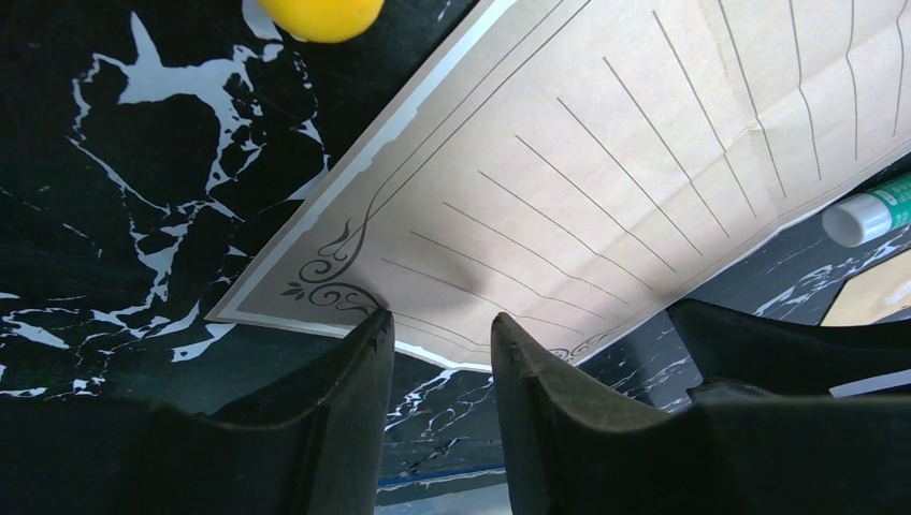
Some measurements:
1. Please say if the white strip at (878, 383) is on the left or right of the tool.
right
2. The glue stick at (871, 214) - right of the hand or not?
yes
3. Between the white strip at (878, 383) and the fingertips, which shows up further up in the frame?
the fingertips
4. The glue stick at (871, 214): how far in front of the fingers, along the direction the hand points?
0.051 m
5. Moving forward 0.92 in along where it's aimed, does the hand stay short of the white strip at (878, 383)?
no
